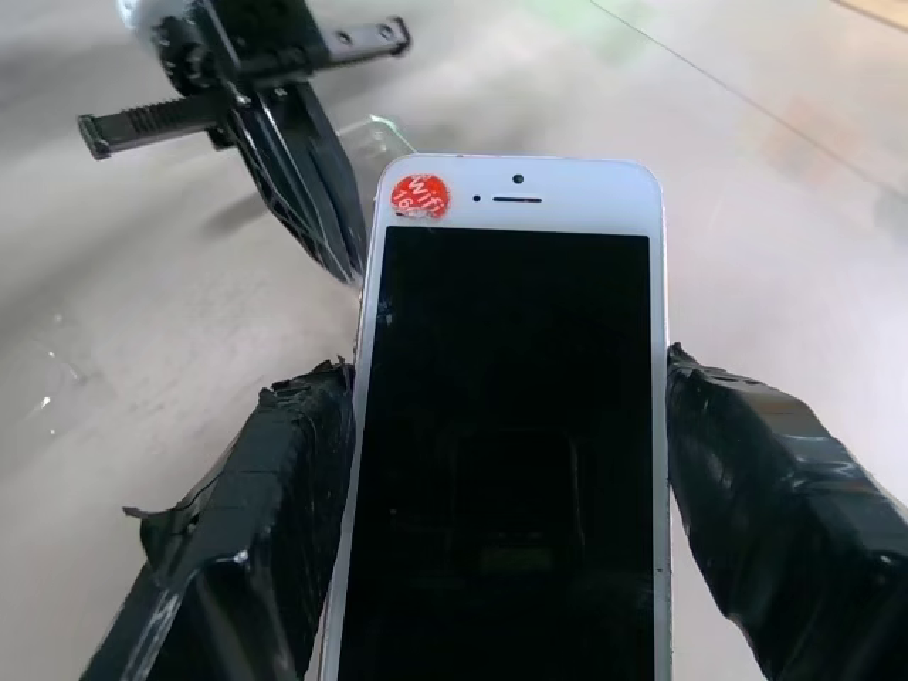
- Give me the range from the camera to the small red sticker at x=417, y=197.
- About 106 millimeters
- the small red sticker at x=417, y=197, width
- About 11 millimeters
